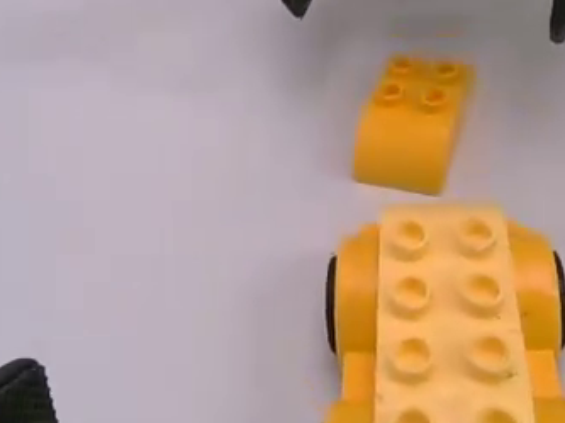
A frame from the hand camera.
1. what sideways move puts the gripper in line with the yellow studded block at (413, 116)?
Right by 1.4 centimeters.
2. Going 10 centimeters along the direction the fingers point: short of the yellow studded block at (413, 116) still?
Yes.
